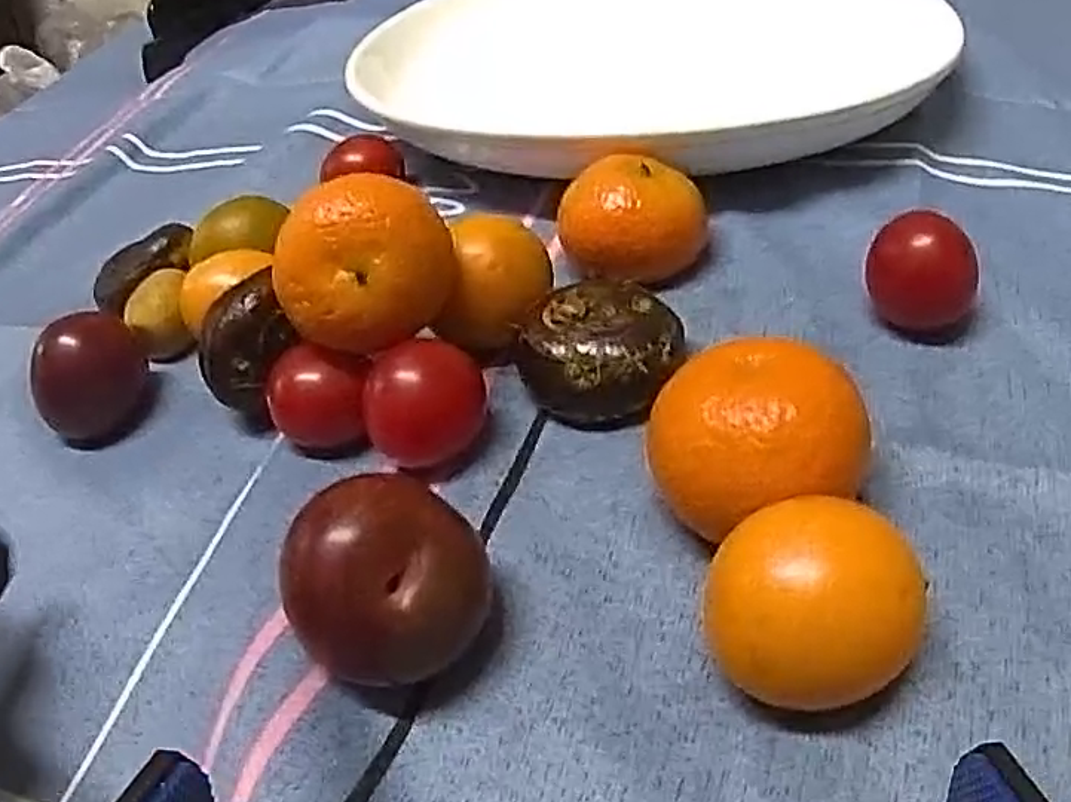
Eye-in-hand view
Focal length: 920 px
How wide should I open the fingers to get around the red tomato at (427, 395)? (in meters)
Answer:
Just about 0.029 meters.
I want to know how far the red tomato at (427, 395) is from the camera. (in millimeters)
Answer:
Roughly 209 millimeters.
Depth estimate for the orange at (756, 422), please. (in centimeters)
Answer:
Its depth is about 16.9 centimeters.
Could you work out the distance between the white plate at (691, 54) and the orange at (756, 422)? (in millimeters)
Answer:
Somewhere around 279 millimeters.
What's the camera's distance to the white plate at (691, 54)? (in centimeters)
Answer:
Roughly 37.7 centimeters from the viewpoint.
